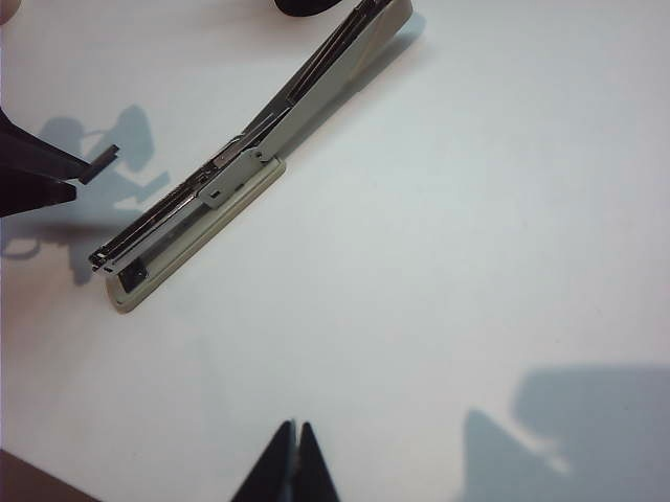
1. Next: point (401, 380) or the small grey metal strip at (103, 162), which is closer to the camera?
Pretty sure it's point (401, 380).
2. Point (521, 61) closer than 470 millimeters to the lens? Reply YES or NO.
YES.
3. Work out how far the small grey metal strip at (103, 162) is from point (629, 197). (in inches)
They're about 13.6 inches apart.
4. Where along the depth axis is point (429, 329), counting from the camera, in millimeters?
It's roughly 258 millimeters from the lens.
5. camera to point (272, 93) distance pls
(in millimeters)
Estimated at 375 millimeters.
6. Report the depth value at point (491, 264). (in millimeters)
Around 258 millimeters.
